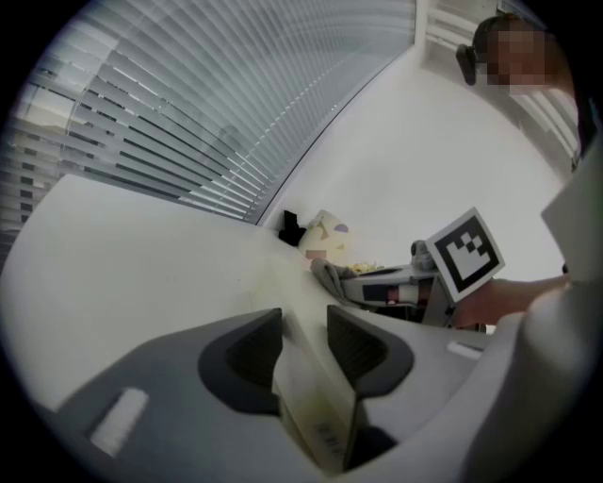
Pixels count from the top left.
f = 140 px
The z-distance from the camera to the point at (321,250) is 20 in.
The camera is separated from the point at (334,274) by 7 in.
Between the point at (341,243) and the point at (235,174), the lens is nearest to the point at (235,174).
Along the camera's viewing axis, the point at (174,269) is 5 in out.
